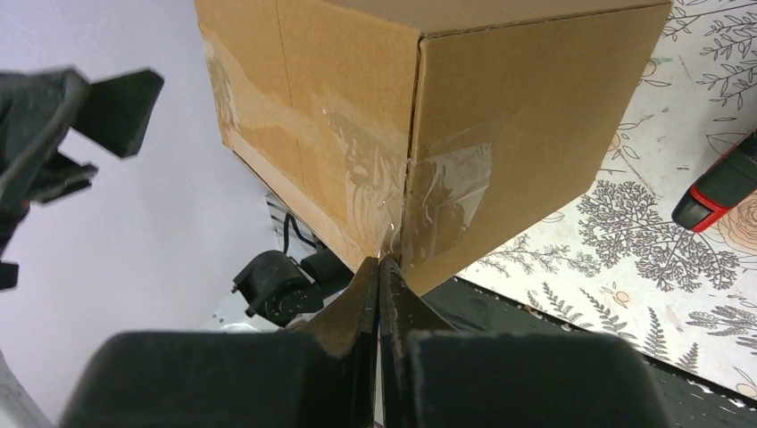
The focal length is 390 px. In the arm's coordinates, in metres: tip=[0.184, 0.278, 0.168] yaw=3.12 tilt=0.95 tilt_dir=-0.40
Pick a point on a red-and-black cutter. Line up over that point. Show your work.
Red-and-black cutter: at (727, 183)
Spot straight below the gripper: (423, 244)
Gap right in the image ≈ 0.068 m
Gap up in the image ≈ 0.022 m
Image right, in the arm's axes = (cos(yaw), sin(yaw)) = (cos(3.12), sin(3.12)) = (-1.000, 0.022)
Image up, in the arm's axes = (-sin(yaw), cos(yaw)) = (-0.022, -1.000)
Move = gap right × image right + gap up × image up = 0.068 × (-1.000, 0.022) + 0.022 × (-0.022, -1.000) = (-0.068, -0.021) m
New position = tip + move = (0.184, 0.278) + (-0.068, -0.021) = (0.116, 0.257) m
Length of the move = √((-0.068)² + (-0.021)²) = 0.071 m
Lined up before the move (within 0.02 m)? 0.071 ≥ 0.02, so no
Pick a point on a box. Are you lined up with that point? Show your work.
Box: at (419, 113)
Spot straight below the gripper: (423, 244)
Gap right in the image ≈ 0.010 m
Gap up in the image ≈ 0.060 m
Image right, in the arm's axes = (cos(yaw), sin(yaw)) = (cos(3.12), sin(3.12)) = (-1.000, 0.022)
Image up, in the arm's axes = (-sin(yaw), cos(yaw)) = (-0.022, -1.000)
Move = gap right × image right + gap up × image up = 0.010 × (-1.000, 0.022) + 0.060 × (-0.022, -1.000) = (-0.011, -0.060) m
New position = tip + move = (0.184, 0.278) + (-0.011, -0.060) = (0.173, 0.218) m
Length of the move = √((-0.011)² + (-0.060)²) = 0.061 m
Lined up (within 0.02 m)? 0.061 ≥ 0.02, so no
